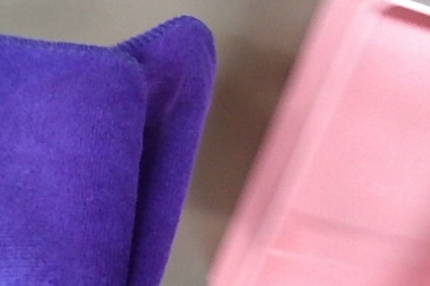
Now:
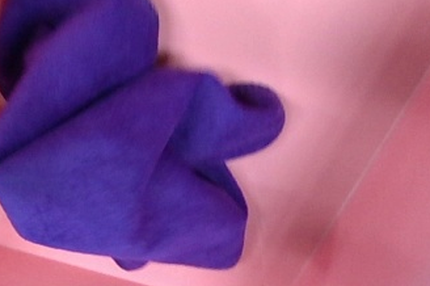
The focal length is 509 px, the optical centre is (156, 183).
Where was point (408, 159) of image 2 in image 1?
out of view
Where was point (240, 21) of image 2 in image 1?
[403, 145]
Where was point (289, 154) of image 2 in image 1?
[421, 217]
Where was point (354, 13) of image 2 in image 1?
out of view
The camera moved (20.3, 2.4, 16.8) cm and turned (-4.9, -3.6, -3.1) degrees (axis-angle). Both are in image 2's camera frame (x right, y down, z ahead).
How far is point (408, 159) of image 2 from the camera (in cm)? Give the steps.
Same point in image 1: out of view, so can't triangulate
Estimated depth ≈ 25.9 cm
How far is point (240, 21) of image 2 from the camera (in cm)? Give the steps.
Same point in image 1: (403, 145)
Lens distortion: small
Corrected for the turn = (403, 145) rotated by (4.9, 3.6, 3.1) degrees = (449, 114)
Parallax in x = 449 - 240 = 209 px
Pixels from centre = 449 - 156 = 293 px
Depth = (focal length * move right - pixels from centre * move ahead) / parallax = (509 * 20.3 - 293 * 16.8) / 209 = (10332.7 - 4922.4) / 209 = 5410.3 / 209 = 25.9 cm
